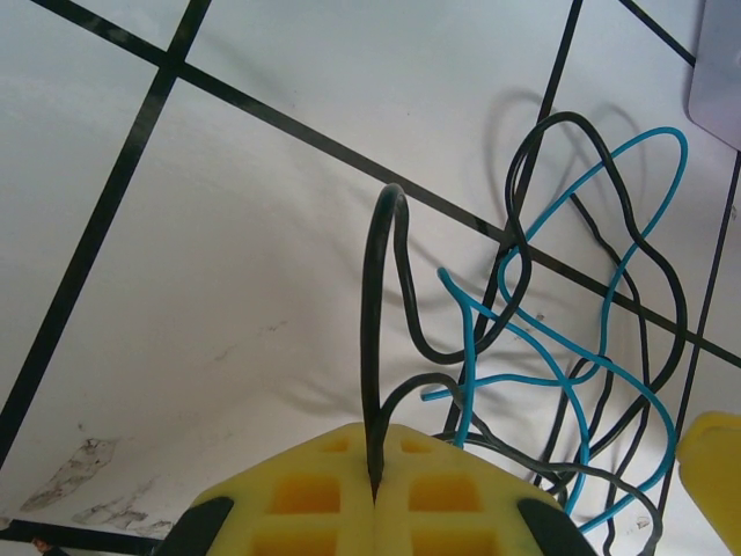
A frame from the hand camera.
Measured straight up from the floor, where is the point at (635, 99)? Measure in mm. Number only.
0
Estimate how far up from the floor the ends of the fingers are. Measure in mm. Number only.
24
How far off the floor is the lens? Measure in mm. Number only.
109
